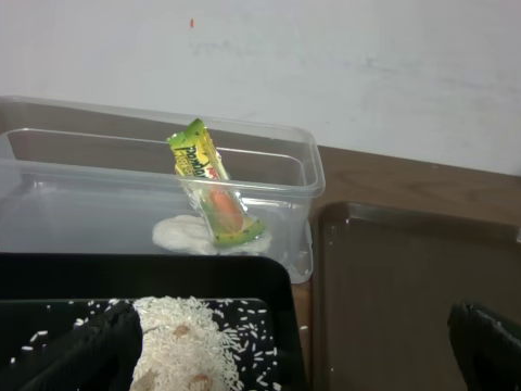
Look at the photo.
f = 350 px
Q: Fingertip proximity: the black tray at x=2, y=287 or the green-and-orange snack wrapper?
A: green-and-orange snack wrapper
